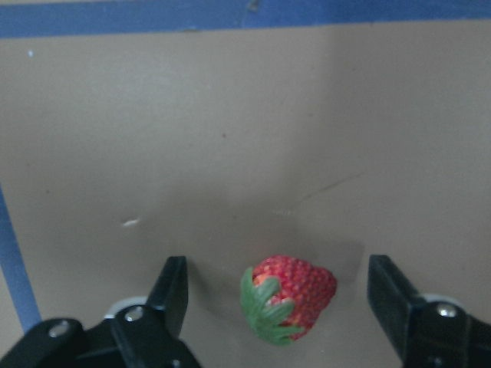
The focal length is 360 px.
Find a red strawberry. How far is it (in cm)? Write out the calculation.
Location: (285, 293)
Edges: (256, 333), (304, 261)
Span in the image = sqrt((304 - 256)^2 + (333 - 261)^2) = 87 px
True span ≈ 3.3 cm
Depth = focal length * true span / span in the image = 360 * 3.3 / 87 = 13.7 cm
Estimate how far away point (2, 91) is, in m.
0.12
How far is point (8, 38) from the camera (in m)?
0.11
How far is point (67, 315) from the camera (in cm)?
15.3
